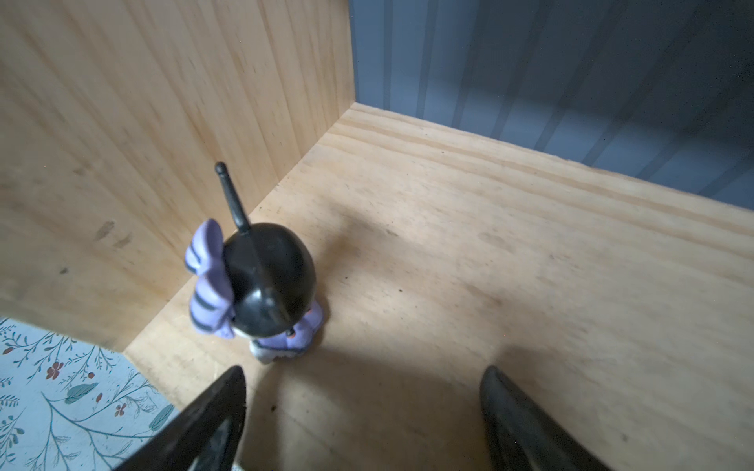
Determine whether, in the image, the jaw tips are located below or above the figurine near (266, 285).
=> below
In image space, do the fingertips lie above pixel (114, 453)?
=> yes
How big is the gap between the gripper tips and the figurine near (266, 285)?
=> 0.048m
